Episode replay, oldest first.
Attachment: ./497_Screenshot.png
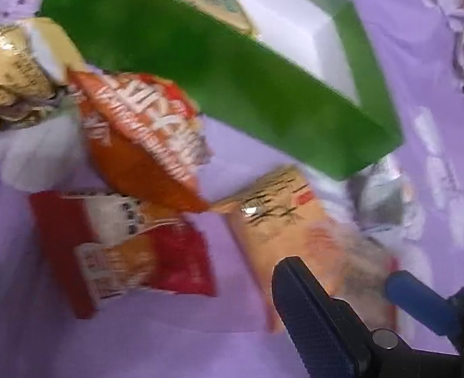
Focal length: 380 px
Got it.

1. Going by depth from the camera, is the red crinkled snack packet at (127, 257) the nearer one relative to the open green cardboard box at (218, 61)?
yep
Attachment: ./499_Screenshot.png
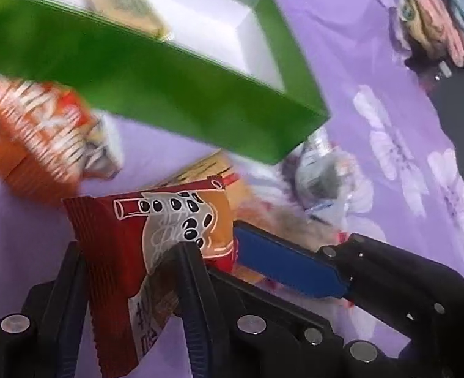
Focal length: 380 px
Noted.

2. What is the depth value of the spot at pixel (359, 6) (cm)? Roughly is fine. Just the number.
66
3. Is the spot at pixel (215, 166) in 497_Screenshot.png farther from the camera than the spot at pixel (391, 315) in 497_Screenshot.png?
nope
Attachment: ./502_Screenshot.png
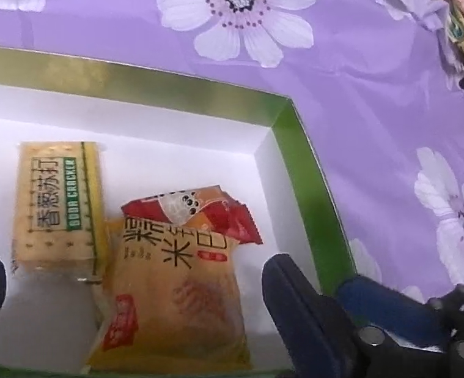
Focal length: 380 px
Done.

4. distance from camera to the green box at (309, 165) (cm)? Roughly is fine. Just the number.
26
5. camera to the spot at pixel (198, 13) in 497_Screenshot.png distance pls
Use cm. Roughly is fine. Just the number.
18
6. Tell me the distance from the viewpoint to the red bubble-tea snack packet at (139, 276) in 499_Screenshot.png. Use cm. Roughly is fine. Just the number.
11
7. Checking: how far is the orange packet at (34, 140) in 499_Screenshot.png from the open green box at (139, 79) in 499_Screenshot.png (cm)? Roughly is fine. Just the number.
10
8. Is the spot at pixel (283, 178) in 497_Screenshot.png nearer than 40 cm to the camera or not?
yep
